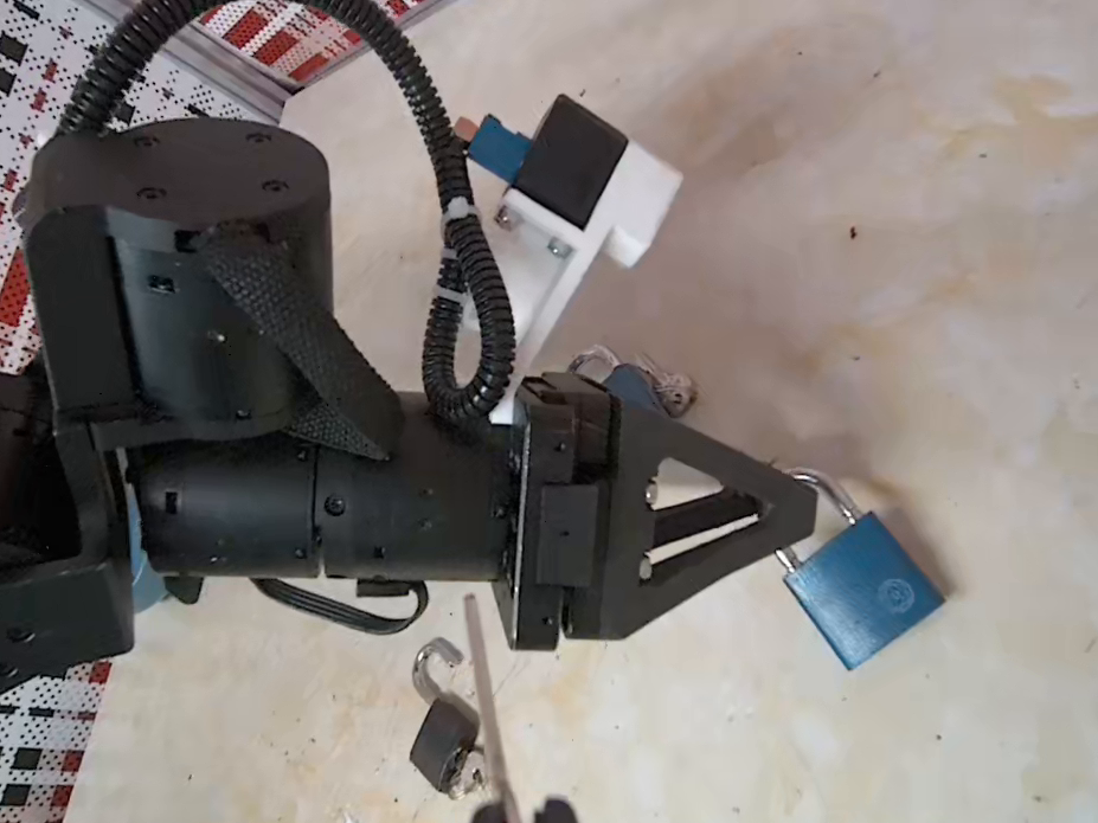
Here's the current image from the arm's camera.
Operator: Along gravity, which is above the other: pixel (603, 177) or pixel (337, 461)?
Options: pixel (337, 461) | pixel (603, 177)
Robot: pixel (337, 461)
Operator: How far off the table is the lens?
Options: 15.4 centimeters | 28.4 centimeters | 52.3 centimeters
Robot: 28.4 centimeters
